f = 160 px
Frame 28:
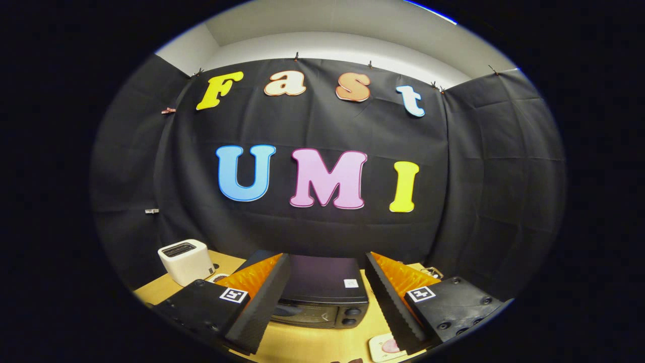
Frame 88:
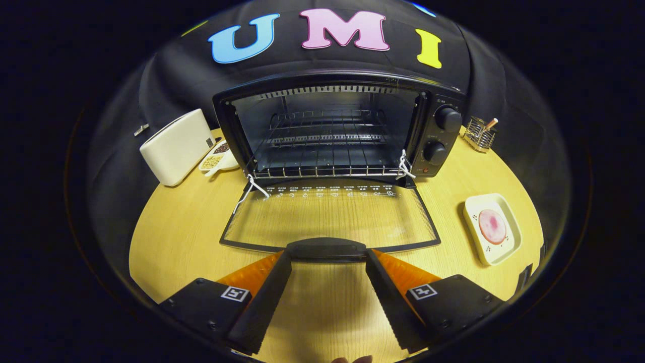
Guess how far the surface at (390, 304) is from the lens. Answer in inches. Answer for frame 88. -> 2.8
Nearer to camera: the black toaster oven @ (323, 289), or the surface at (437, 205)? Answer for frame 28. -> black toaster oven @ (323, 289)
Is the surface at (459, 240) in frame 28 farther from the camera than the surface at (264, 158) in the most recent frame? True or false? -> true
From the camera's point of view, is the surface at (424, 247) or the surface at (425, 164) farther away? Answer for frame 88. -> surface at (425, 164)
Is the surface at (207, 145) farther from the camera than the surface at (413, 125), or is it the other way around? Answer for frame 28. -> surface at (413, 125)
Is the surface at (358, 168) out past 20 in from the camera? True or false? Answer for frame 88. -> false
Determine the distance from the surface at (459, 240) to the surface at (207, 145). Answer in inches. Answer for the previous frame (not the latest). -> 65.5
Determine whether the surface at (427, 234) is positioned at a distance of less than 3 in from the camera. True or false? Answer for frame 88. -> false
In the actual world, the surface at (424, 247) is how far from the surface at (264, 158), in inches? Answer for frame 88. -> 12.2
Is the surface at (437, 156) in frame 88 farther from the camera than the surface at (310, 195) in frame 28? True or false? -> false
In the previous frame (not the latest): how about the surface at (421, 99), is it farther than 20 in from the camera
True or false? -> true
